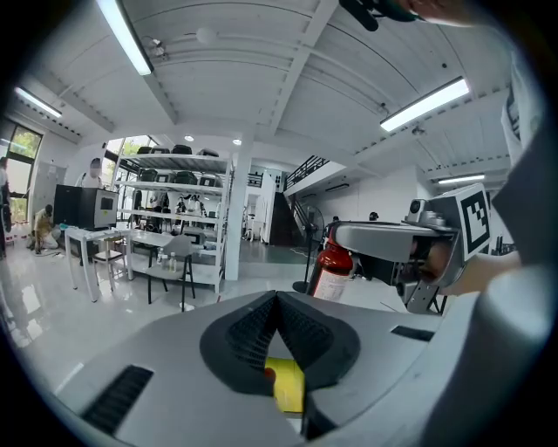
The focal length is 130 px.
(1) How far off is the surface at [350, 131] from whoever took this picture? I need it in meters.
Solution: ~2.08 meters
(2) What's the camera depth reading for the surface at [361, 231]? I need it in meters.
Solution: ~0.11 meters
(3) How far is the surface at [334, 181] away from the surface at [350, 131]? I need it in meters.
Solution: ~2.87 meters
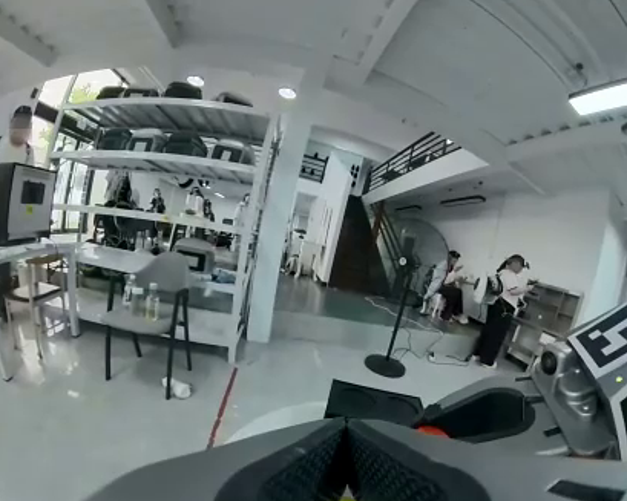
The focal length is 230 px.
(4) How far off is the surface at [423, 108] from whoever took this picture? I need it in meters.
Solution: ~2.32 meters
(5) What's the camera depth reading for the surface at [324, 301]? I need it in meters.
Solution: ~3.20 meters
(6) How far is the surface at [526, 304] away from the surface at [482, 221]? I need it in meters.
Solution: ~2.05 meters
